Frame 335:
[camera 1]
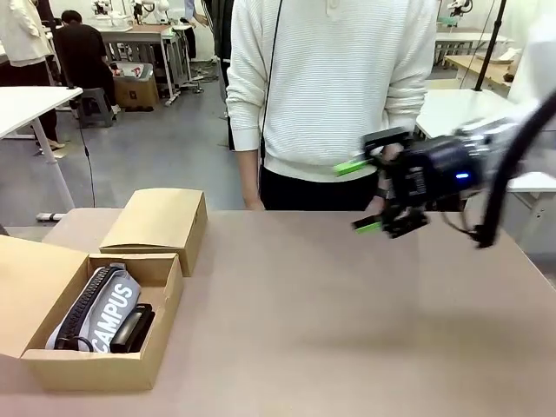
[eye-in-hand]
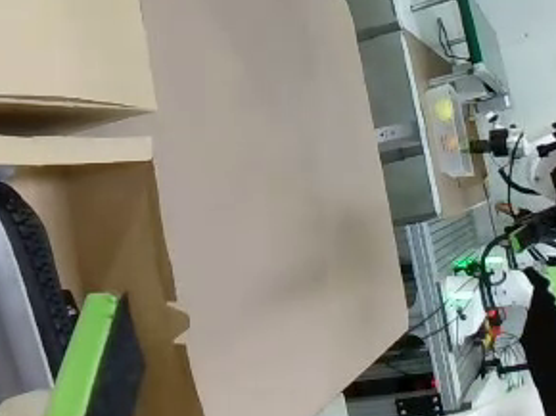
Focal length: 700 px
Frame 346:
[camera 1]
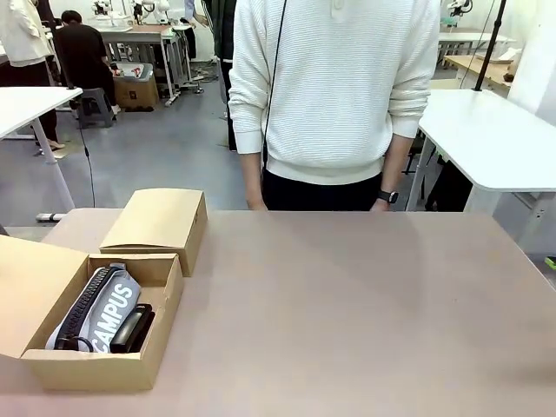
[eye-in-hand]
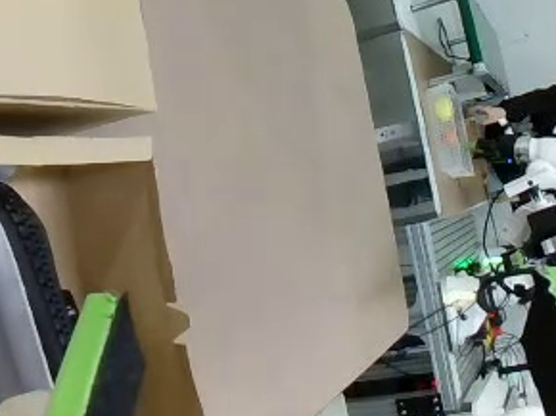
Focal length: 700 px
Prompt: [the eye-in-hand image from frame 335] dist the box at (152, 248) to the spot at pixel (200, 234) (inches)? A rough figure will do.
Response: Straight line: 7 inches.

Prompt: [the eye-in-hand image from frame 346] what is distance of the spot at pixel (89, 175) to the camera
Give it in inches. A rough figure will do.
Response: The camera is 19 inches from the spot at pixel (89, 175).

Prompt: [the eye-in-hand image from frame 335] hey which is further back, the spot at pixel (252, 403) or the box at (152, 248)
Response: The farther one is the spot at pixel (252, 403).

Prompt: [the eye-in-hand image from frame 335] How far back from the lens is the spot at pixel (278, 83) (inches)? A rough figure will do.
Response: That's 34 inches.

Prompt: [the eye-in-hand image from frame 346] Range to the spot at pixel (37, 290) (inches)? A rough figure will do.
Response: Somewhere near 13 inches.

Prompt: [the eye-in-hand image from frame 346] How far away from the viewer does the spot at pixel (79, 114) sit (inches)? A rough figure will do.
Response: Roughly 16 inches.

